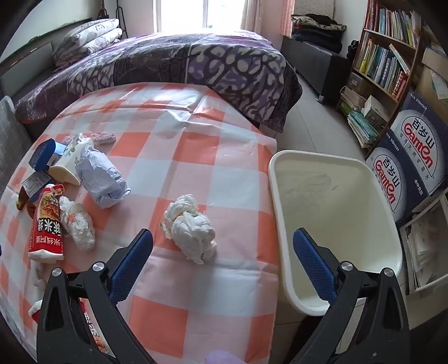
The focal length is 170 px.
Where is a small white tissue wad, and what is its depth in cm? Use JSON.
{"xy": [190, 229], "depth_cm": 13.0}
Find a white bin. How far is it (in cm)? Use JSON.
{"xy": [332, 196], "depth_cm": 32.2}
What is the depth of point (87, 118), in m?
0.275
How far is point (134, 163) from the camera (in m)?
0.215
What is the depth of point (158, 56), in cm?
37.8
